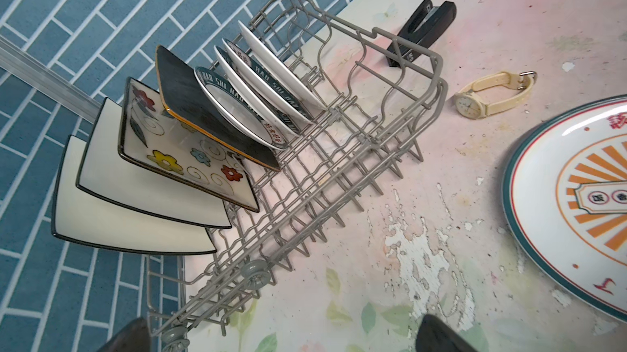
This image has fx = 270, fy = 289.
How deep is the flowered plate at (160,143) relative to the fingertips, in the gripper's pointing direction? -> 268 mm
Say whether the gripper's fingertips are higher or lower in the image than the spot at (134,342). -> higher
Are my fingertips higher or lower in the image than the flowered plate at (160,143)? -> lower
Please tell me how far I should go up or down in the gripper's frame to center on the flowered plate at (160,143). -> 50 mm down
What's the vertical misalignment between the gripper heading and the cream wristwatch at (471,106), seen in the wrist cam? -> 6 mm up
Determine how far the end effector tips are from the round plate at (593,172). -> 296 mm
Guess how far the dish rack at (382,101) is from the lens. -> 384 mm
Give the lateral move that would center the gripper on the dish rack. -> 140 mm right
